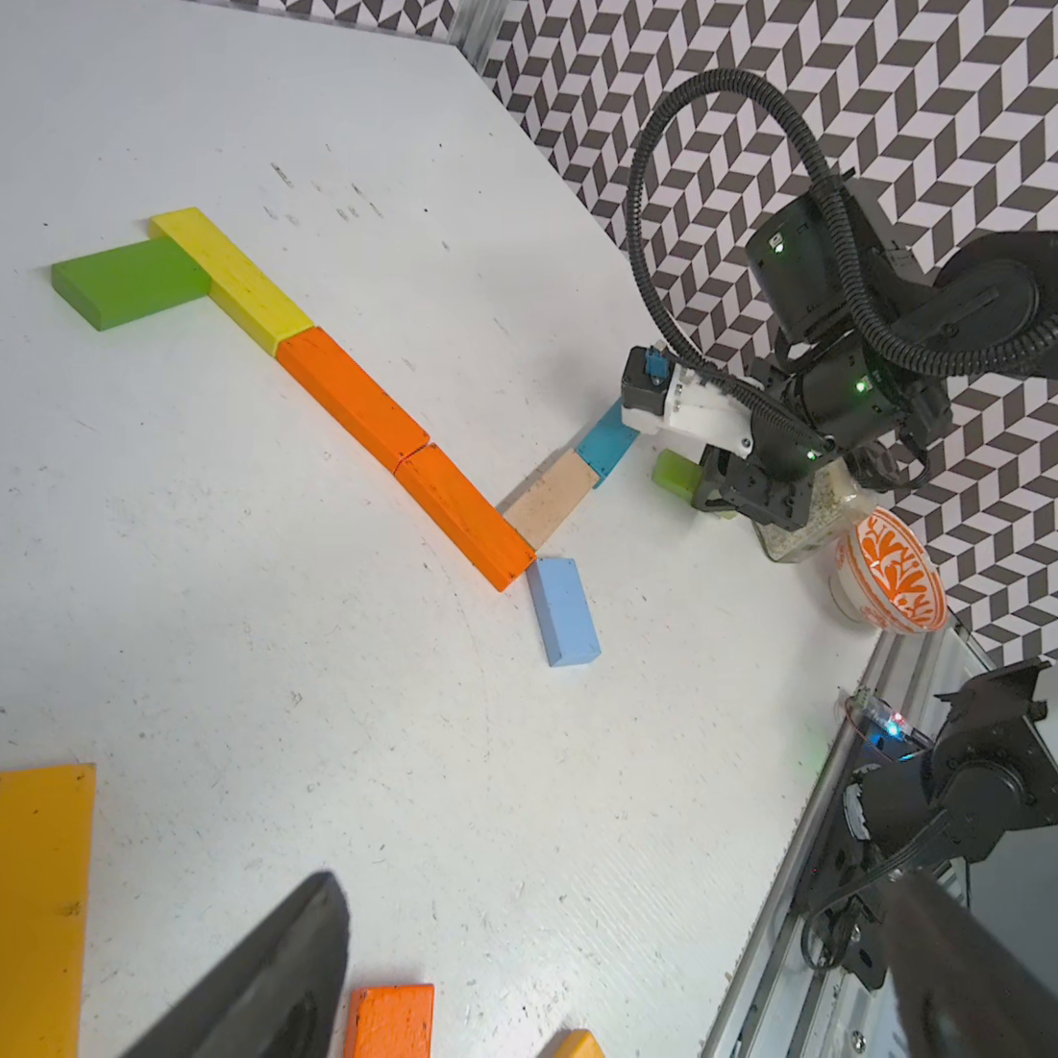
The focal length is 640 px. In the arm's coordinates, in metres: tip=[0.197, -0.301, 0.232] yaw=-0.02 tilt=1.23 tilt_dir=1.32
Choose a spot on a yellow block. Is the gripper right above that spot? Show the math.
Yellow block: pixel (31, 859)
Going straight down, the gripper lands at: (271, 1003)
Error right in the picture ≈ -0.087 m
Error up in the picture ≈ 0.032 m
Picture right, in the arm's axes = (cos(yaw), sin(yaw)) = (cos(-0.02), sin(-0.02)) = (1.000, -0.020)
Picture up, in the arm's axes = (-sin(yaw), cos(yaw)) = (0.020, 1.000)
Move = error right × picture right + error up × picture up = -0.087 × (1.000, -0.020) + 0.032 × (0.020, 1.000) = (-0.086, 0.034) m
Target = tip + move = (0.197, -0.301) + (-0.086, 0.034) = (0.111, -0.267) m
Length of the move = √((-0.086)² + 0.034²) = 0.092 m
Lined up (within 0.02 m)? 0.092 ≥ 0.02, so no
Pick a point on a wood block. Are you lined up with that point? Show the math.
Wood block: pixel (429, 475)
Going straight down, the gripper lands at: (271, 1003)
Error right in the picture ≈ 0.016 m
Error up in the picture ≈ 0.233 m
Picture right, in the arm's axes = (cos(yaw), sin(yaw)) = (cos(-0.02), sin(-0.02)) = (1.000, -0.020)
Picture up, in the arm's axes = (-sin(yaw), cos(yaw)) = (0.020, 1.000)
Move = error right × picture right + error up × picture up = 0.016 × (1.000, -0.020) + 0.233 × (0.020, 1.000) = (0.021, 0.233) m
Target = tip + move = (0.197, -0.301) + (0.021, 0.233) = (0.218, -0.068) m
Length of the move = √(0.021² + 0.233²) = 0.234 m
Lined up (within 0.02 m)? 0.234 ≥ 0.02, so no
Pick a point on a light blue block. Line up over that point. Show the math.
Light blue block: pixel (563, 611)
Going straight down, the gripper lands at: (271, 1003)
Error right in the picture ≈ 0.111 m
Error up in the picture ≈ 0.182 m
Picture right, in the arm's axes = (cos(yaw), sin(yaw)) = (cos(-0.02), sin(-0.02)) = (1.000, -0.020)
Picture up, in the arm's axes = (-sin(yaw), cos(yaw)) = (0.020, 1.000)
Move = error right × picture right + error up × picture up = 0.111 × (1.000, -0.020) + 0.182 × (0.020, 1.000) = (0.115, 0.180) m
Target = tip + move = (0.197, -0.301) + (0.115, 0.180) = (0.312, -0.121) m
Length of the move = √(0.115² + 0.180²) = 0.214 m
Lined up before the move (within 0.02 m)? 0.214 ≥ 0.02, so no
